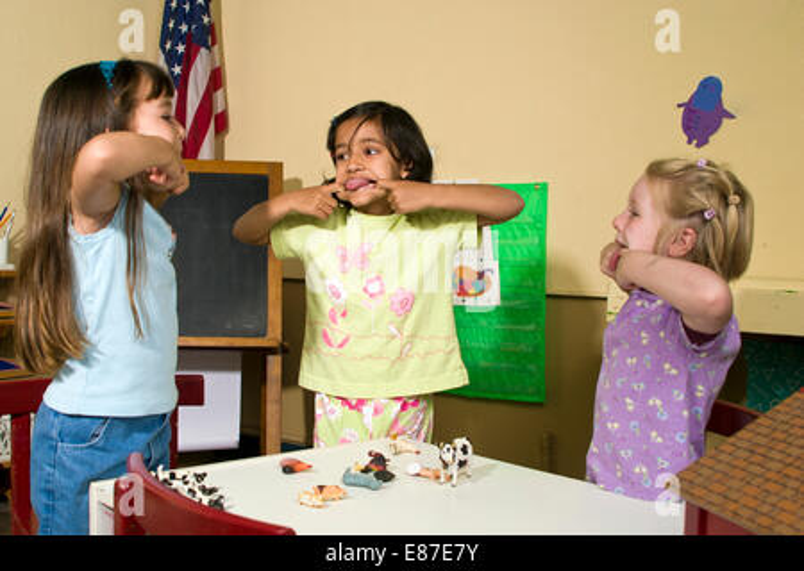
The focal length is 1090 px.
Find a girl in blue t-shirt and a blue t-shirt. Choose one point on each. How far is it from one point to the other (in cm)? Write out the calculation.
Girl in blue t-shirt: pixel (100, 281), depth ≈ 167.1 cm
Blue t-shirt: pixel (113, 325), depth ≈ 168.5 cm
Offset in the image plane ≈ 7.1 cm
Depth offset = 168.5 - 167.1 = 1.4 cm
Total distance = √(offset in the image plane² + depth offset²) = √(7.1² + 1.4²) = 7.2 cm
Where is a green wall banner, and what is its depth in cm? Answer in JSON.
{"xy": [504, 304], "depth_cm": 281.0}
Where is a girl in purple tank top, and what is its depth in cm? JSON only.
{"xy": [669, 323], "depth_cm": 167.1}
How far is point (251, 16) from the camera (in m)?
3.390
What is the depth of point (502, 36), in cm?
280.5
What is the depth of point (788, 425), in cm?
110.9
